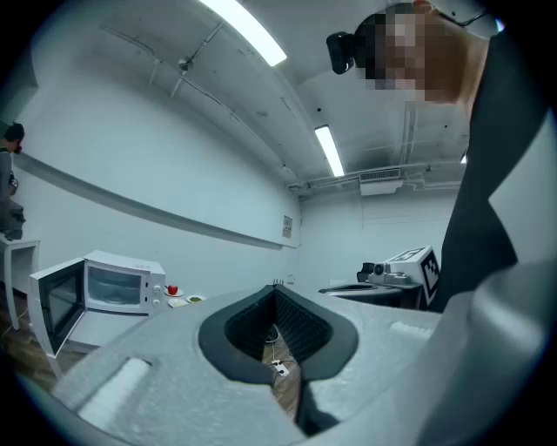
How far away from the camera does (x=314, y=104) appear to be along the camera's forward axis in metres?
1.615

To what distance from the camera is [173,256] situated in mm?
1441

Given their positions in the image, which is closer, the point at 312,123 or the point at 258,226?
the point at 312,123

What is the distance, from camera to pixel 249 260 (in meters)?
2.494

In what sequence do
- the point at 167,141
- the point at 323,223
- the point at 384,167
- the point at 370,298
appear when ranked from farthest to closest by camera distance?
the point at 323,223
the point at 384,167
the point at 167,141
the point at 370,298

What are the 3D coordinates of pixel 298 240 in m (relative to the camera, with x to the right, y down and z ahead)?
(0.656, 0.574, 3.812)

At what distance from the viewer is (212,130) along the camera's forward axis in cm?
180.5

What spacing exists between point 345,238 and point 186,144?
3756mm

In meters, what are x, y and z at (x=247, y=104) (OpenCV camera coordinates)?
(-0.448, -1.874, 1.669)

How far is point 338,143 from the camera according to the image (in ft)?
7.393

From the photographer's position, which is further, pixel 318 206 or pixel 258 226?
pixel 318 206

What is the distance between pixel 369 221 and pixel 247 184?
298.1cm

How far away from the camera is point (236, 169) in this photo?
220.4cm

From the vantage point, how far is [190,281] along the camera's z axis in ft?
5.168

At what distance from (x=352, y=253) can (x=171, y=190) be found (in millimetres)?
3700

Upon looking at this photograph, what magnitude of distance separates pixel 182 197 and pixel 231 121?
1463mm

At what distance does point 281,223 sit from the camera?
322.7 cm
